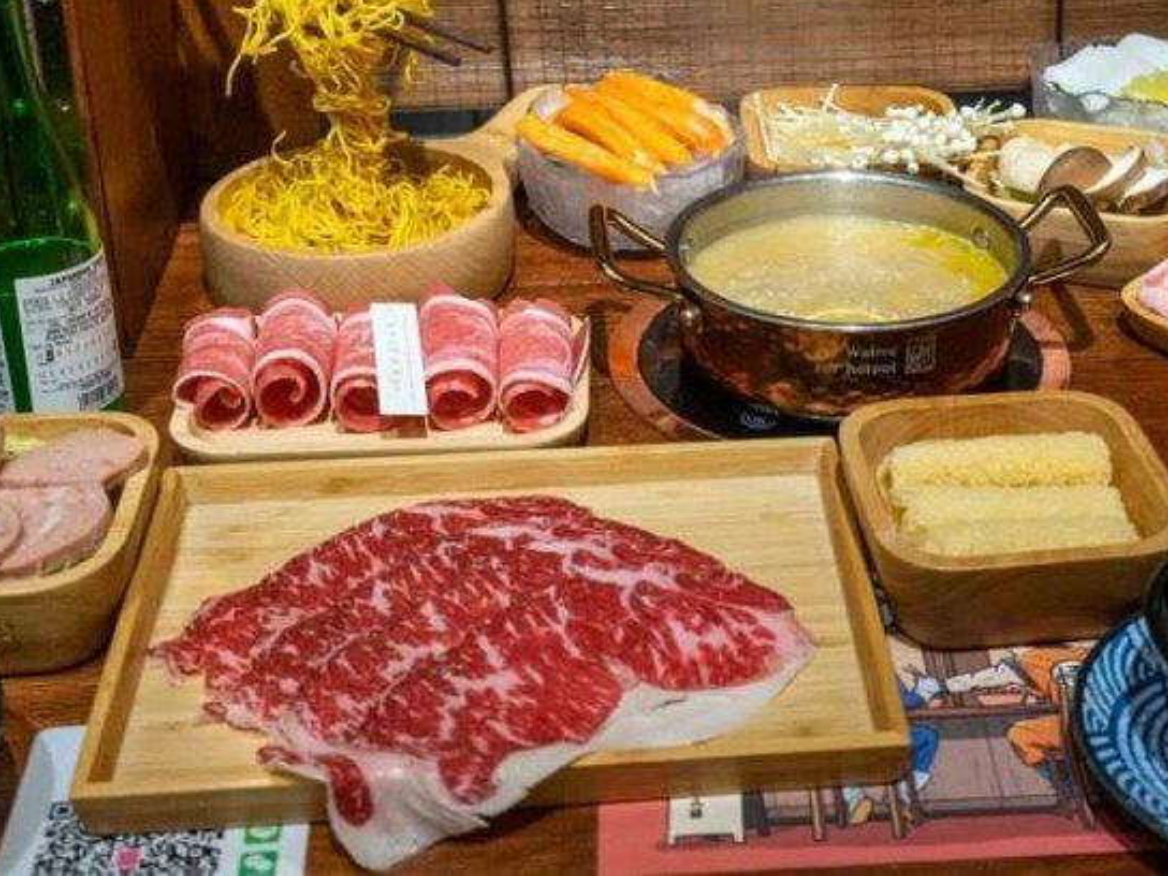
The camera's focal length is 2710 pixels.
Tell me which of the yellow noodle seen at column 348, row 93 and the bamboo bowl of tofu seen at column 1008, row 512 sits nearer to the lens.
The bamboo bowl of tofu
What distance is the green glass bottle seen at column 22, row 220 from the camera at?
118.8 centimetres
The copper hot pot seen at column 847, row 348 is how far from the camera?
115.7 centimetres
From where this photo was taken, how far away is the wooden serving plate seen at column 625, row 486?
115.7 centimetres
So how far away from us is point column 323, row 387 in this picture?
119.0 centimetres
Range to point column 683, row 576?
108.2 centimetres
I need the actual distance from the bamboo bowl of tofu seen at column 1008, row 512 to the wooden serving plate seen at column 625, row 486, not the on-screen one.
17.0 centimetres
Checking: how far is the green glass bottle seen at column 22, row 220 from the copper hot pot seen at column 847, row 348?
36.7 centimetres
